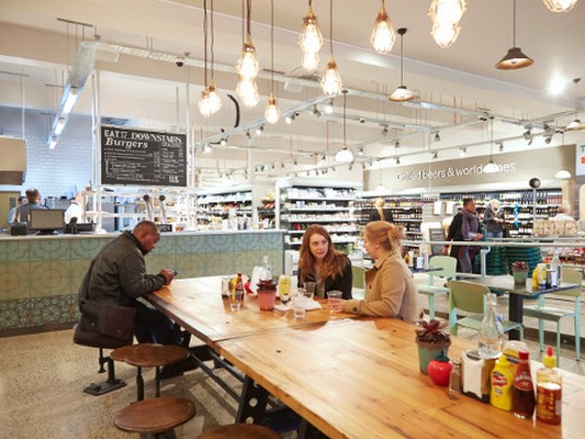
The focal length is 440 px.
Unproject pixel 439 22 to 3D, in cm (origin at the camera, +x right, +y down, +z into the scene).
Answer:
(85, -114, 250)

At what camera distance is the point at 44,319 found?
5.40 m

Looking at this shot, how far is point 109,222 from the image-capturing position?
13.9 m

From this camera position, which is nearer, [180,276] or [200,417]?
[200,417]

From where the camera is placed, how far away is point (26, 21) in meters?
6.57

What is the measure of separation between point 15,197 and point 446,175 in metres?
13.2

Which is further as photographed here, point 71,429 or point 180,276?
point 180,276

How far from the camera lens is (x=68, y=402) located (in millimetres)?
3382

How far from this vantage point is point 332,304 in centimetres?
261

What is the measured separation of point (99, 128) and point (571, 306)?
6.98 meters

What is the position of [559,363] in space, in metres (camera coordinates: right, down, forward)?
(2.47, 1.34, 3.97)

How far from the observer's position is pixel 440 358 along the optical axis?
5.13ft

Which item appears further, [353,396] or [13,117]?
[13,117]

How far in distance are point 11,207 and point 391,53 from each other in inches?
439

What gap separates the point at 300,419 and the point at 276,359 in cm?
82

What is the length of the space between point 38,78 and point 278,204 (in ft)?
18.6

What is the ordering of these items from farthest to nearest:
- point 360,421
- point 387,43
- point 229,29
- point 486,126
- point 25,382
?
1. point 486,126
2. point 229,29
3. point 25,382
4. point 387,43
5. point 360,421

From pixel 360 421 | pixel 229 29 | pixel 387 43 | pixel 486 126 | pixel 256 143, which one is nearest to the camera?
pixel 360 421

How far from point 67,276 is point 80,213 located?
3.01 metres

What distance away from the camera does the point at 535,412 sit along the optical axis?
1.26 metres

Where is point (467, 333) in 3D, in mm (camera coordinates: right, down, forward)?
(2041, 1328, 5050)

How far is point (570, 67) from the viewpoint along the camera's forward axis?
24.5 ft

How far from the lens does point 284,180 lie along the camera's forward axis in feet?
33.4
